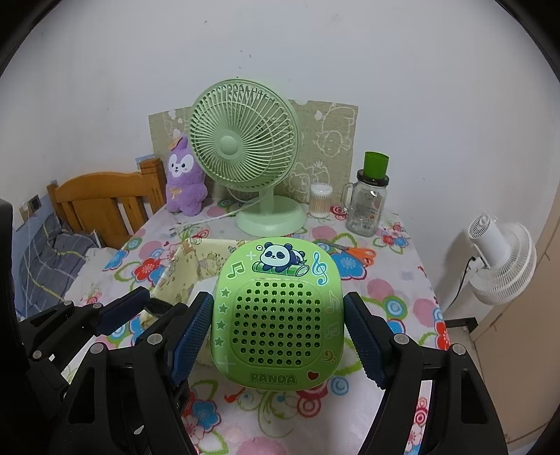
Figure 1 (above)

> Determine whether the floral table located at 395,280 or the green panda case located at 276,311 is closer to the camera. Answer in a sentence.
In this photo, of the floral table located at 395,280 and the green panda case located at 276,311, the one closer to the camera is the green panda case.
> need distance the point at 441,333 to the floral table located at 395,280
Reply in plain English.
Straight-line distance, the point at 441,333 to the floral table located at 395,280: 5.5 in.
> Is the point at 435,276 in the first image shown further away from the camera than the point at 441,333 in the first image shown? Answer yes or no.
yes
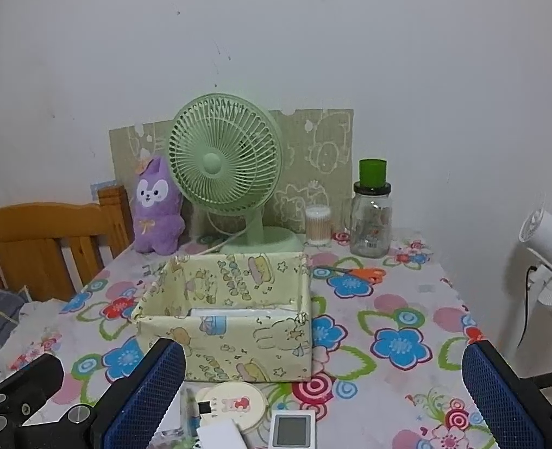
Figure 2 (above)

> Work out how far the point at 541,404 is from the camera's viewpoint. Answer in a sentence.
The picture puts the point at 541,404 at a depth of 2.2 in.
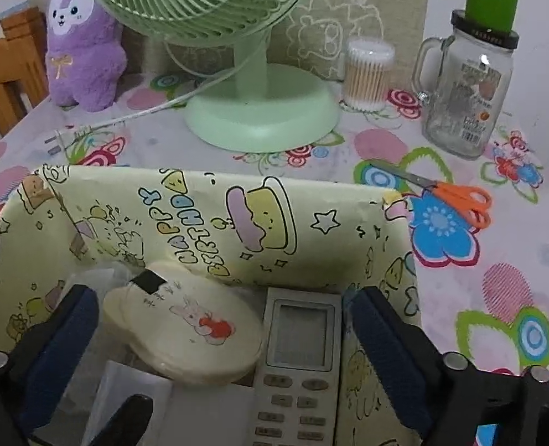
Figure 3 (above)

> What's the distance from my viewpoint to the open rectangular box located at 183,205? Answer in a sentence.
The range from the camera to the open rectangular box located at 183,205 is 6.4 in.
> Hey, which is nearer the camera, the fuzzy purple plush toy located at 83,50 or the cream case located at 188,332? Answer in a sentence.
Of the cream case located at 188,332 and the fuzzy purple plush toy located at 83,50, the one nearer the lens is the cream case.
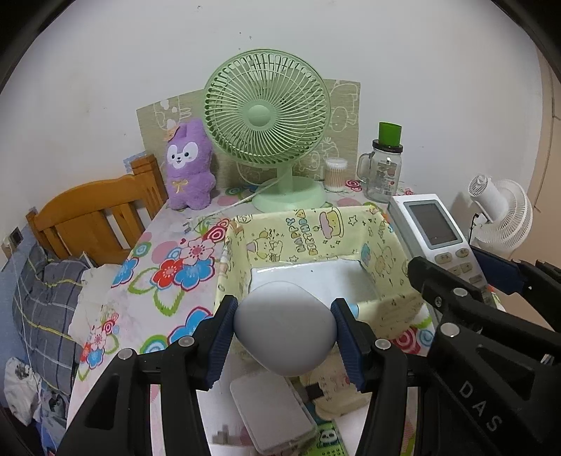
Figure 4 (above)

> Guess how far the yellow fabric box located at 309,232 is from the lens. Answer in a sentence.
In camera coordinates, the yellow fabric box located at 309,232 has a depth of 11.3 in.
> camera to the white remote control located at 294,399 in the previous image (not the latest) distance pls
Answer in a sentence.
The white remote control located at 294,399 in the previous image (not the latest) lies at roughly 6.0 in from the camera.
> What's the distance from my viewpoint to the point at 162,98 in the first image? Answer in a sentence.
From where the picture was taken, the point at 162,98 in the first image is about 18.1 in away.
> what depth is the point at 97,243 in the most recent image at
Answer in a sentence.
The camera is separated from the point at 97,243 in the most recent image by 25.1 in.
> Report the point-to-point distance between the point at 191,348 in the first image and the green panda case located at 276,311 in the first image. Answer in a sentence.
The vector from the point at 191,348 in the first image to the green panda case located at 276,311 in the first image has a length of 1.9 in.
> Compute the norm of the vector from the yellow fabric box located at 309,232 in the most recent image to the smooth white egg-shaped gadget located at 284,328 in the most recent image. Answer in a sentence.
Measured in 3D, the distance from the yellow fabric box located at 309,232 in the most recent image to the smooth white egg-shaped gadget located at 284,328 in the most recent image is 7.9 in.
